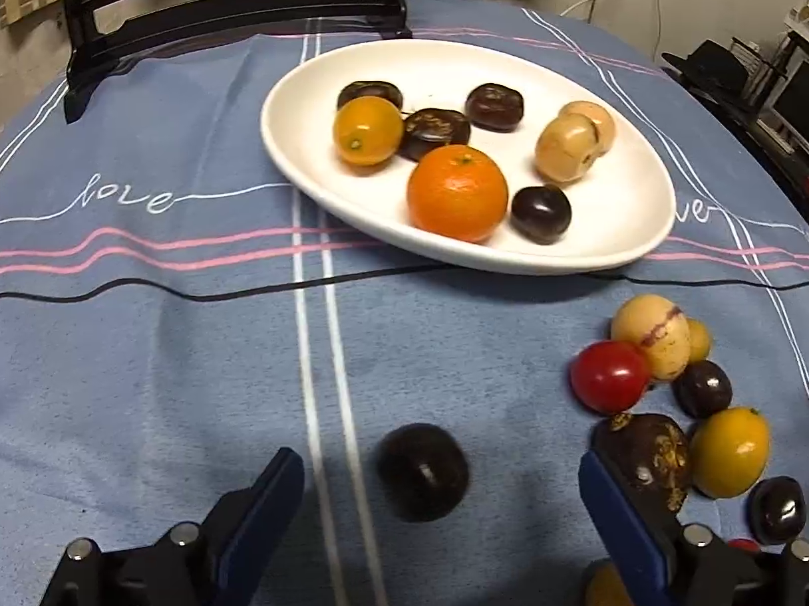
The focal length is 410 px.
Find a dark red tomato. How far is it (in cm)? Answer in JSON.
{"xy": [608, 373], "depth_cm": 14.9}
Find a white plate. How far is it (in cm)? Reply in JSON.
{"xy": [623, 202], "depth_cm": 23.2}
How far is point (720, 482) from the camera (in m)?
0.14
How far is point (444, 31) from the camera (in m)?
0.36
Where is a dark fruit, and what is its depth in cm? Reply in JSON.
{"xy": [424, 470], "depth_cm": 12.1}
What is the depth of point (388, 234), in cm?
15.6
